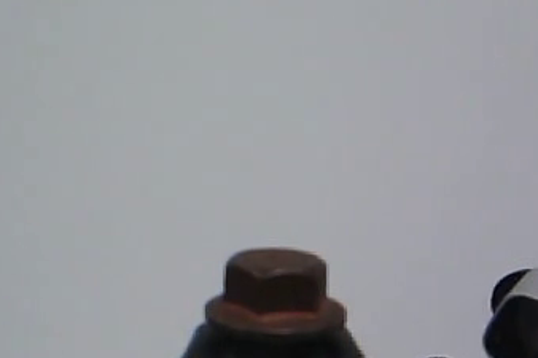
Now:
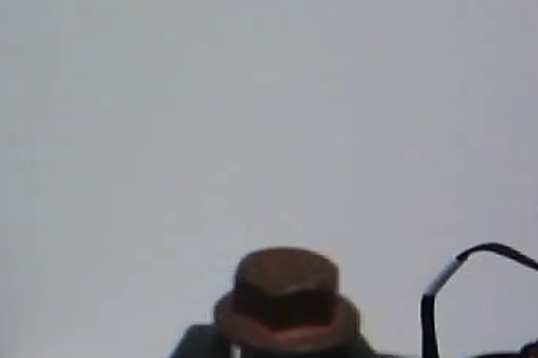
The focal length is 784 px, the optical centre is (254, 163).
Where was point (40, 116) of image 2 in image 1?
[8, 235]
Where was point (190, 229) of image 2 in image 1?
[156, 343]
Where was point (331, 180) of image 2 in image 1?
hidden
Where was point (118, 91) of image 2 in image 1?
[84, 209]
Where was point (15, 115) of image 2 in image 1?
out of view
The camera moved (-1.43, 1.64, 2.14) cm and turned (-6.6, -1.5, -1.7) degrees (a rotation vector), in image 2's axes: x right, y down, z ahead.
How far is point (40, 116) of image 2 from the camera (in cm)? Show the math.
Same point in image 1: (8, 235)
Lens distortion: small
Corrected for the turn = (8, 235) rotated by (6.6, 1.5, 1.7) degrees = (31, 137)
Shift in y = 137 - 116 = 21 px
Pixels from centre = 137 - 163 = -26 px
Depth = (focal length * move down - pixels from centre * move ahead) / shift = (784 * 1.64 - (-26) * 2.14) / 21 = (1285.76 - (-55.64)) / 21 = 1341.4 / 21 = 63.9 cm
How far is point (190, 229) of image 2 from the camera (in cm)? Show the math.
Same point in image 1: (156, 343)
Lens distortion: small
Corrected for the turn = (156, 343) rotated by (6.6, 1.5, 1.7) degrees = (175, 247)
Shift in y = 247 - 229 = 18 px
Pixels from centre = 247 - 163 = 84 px
Depth = (focal length * move down - pixels from centre * move ahead) / shift = (784 * 1.64 - 84 * 2.14) / 18 = (1285.76 - 179.76) / 18 = 1106 / 18 = 61.4 cm
